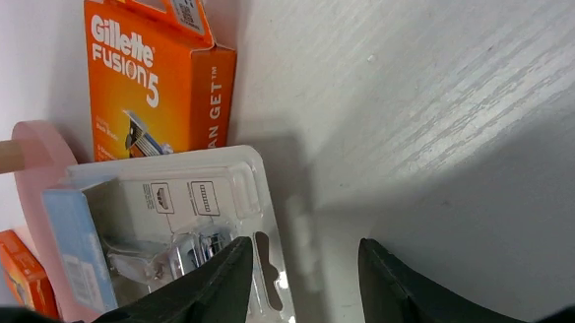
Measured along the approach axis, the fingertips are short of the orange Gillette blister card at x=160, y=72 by 7.5 centimeters.
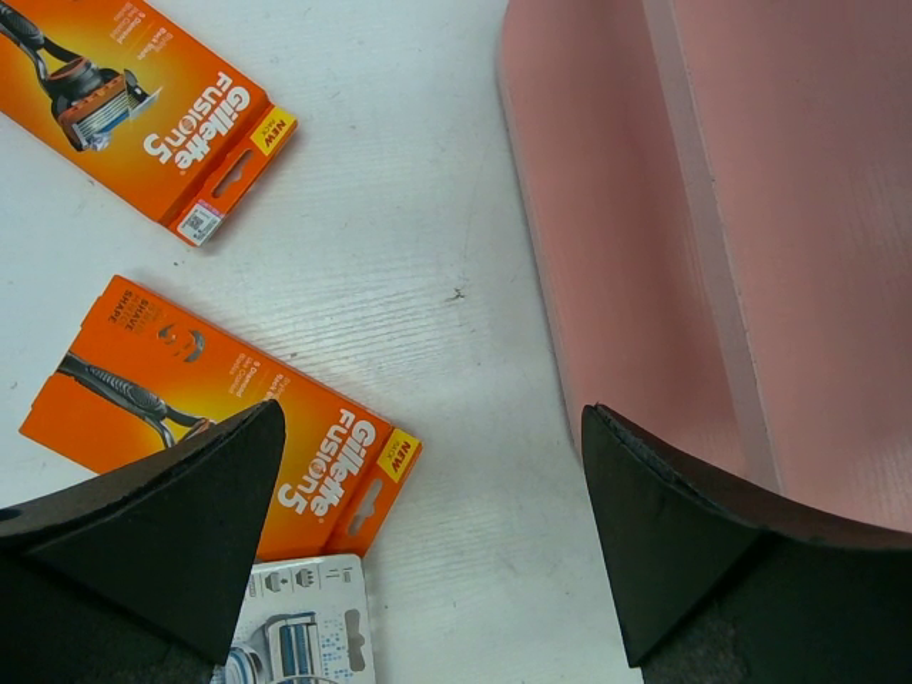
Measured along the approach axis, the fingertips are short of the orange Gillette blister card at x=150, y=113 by 21.9 centimeters.
